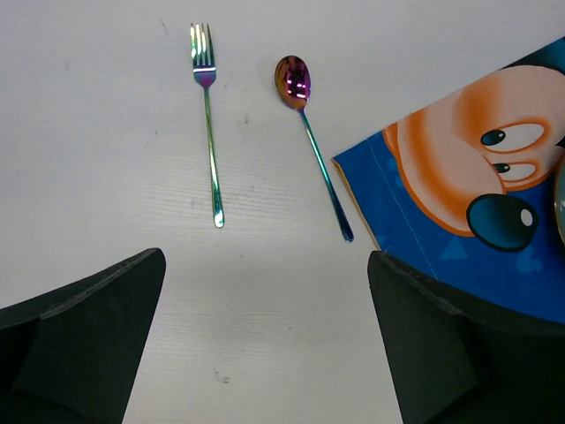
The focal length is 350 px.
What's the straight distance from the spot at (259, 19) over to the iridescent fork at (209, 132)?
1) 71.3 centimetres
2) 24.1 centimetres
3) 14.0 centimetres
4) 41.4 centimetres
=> 3) 14.0 centimetres
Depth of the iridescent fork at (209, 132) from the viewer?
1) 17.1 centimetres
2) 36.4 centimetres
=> 2) 36.4 centimetres
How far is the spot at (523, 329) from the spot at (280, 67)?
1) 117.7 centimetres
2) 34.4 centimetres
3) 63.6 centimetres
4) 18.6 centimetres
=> 2) 34.4 centimetres
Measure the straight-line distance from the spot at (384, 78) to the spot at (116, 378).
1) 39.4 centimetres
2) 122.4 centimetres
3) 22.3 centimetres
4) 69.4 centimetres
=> 1) 39.4 centimetres
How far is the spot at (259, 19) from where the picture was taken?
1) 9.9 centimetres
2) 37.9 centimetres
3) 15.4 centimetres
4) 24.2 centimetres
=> 2) 37.9 centimetres
